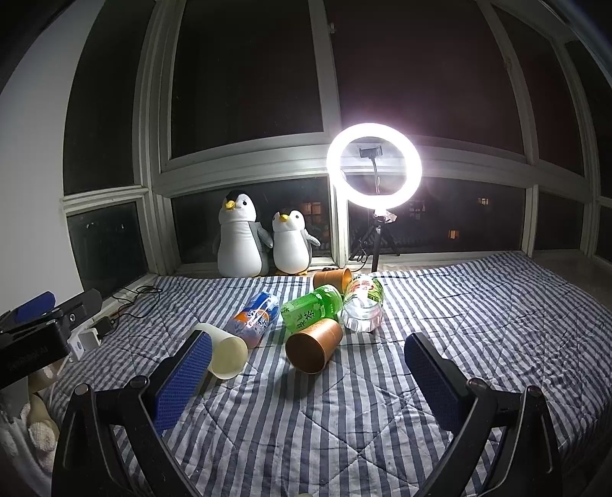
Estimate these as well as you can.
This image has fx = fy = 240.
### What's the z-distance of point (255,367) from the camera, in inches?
14.6 inches

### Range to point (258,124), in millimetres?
707 millimetres

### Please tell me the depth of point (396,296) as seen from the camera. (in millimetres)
563 millimetres

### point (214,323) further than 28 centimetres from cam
yes

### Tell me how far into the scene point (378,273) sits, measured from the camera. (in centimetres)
68.9 centimetres

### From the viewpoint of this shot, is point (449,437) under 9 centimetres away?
no

